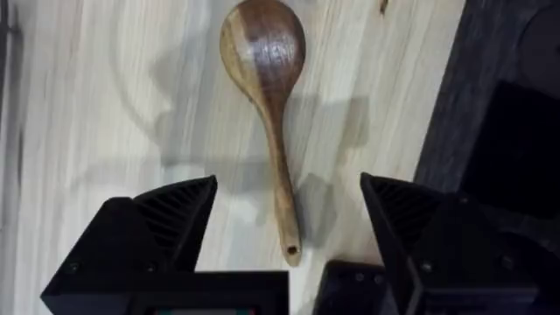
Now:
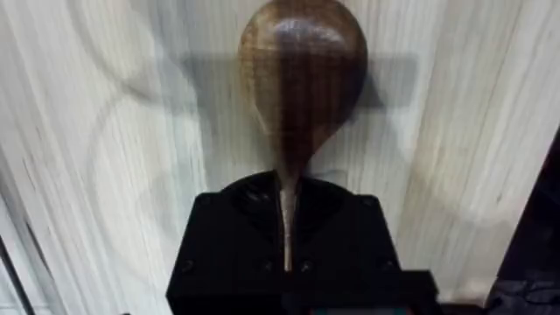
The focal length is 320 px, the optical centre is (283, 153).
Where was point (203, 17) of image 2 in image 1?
[222, 0]
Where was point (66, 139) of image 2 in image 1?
[91, 62]
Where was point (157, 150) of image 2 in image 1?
[163, 85]
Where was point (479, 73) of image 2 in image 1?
[383, 75]
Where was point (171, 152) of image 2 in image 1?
[173, 89]
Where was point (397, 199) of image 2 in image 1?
[329, 157]
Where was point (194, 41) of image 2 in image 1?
[212, 14]
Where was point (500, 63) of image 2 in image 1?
[394, 71]
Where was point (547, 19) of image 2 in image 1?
[417, 51]
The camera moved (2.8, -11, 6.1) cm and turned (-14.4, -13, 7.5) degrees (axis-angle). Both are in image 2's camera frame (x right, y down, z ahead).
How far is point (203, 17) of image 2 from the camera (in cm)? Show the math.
In image 1: (222, 0)
Lens distortion: small
Corrected for the turn = (222, 0) rotated by (14.4, 13, -7.5) degrees = (264, -102)
Parallax in y = -102 − 17 = -119 px
Pixels from centre = -102 − 153 = -255 px
Depth = (focal length × move down − pixels from centre × move ahead) ÷ parallax = (320 × (-11) − (-255) × 6.1) ÷ (-119) = (-3520 − (-1555.5)) ÷ (-119) = -1964.5 ÷ (-119) = 16.5 cm
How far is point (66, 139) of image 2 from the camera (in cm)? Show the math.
In image 1: (91, 62)
Lens distortion: small
Corrected for the turn = (91, 62) rotated by (14.4, 13, -7.5) degrees = (152, 4)
Parallax in y = 4 − 139 = -135 px
Pixels from centre = 4 − 153 = -149 px
Depth = (focal length × move down − pixels from centre × move ahead) ÷ parallax = (320 × (-11) − (-149) × 6.1) ÷ (-135) = (-3520 − (-908.9)) ÷ (-135) = -2611.1 ÷ (-135) = 19.3 cm
